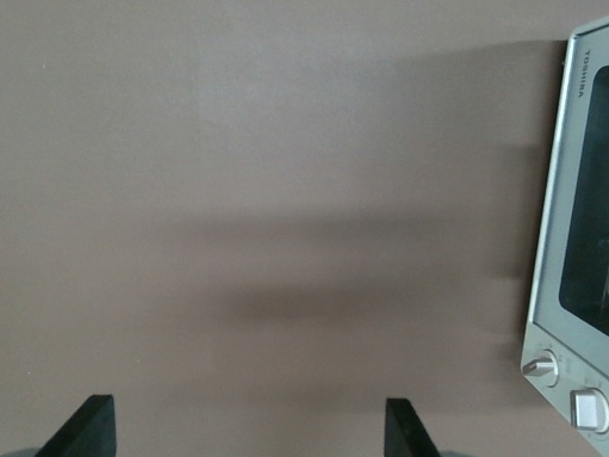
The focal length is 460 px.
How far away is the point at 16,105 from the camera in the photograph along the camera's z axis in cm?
47.4

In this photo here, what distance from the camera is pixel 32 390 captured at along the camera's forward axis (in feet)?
1.749

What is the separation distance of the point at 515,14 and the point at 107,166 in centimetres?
45.5

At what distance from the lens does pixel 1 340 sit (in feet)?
1.707

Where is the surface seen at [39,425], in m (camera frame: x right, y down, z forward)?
(-0.325, 0.242, 0.542)

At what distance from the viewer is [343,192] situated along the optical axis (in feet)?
1.661

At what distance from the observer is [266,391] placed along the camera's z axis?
21.49 inches

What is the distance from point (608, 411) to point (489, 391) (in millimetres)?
184

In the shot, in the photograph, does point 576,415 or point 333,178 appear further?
point 333,178

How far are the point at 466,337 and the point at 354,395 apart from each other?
0.493ft

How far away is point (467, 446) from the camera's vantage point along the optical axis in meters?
0.572

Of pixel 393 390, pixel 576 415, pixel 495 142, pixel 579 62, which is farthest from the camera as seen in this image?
pixel 393 390

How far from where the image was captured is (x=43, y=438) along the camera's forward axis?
54.6cm

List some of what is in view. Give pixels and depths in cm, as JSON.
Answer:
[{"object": "oven door", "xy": [600, 191], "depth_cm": 41.2}, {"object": "knobs", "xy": [541, 368], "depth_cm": 45.8}]

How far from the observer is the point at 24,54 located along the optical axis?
1.527ft

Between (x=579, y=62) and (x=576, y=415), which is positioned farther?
(x=579, y=62)

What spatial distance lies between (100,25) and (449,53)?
14.19 inches

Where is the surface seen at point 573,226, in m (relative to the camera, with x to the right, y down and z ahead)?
(0.260, -0.002, 0.450)
